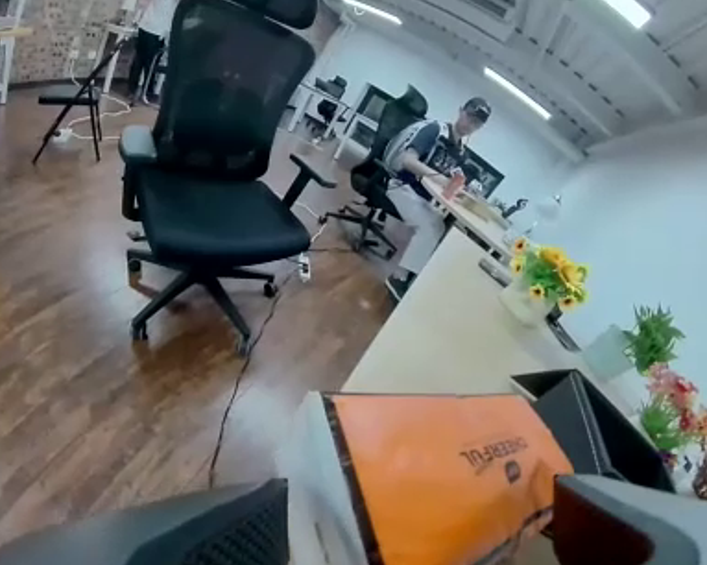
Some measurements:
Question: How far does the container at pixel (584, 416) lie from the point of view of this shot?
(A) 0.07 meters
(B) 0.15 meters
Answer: (B)

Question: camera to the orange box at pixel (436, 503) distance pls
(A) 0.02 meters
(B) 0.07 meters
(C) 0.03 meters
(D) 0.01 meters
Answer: (B)

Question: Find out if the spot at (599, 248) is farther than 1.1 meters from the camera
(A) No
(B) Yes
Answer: (B)

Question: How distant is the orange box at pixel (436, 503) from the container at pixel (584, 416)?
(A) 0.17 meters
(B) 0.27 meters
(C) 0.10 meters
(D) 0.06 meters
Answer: (A)

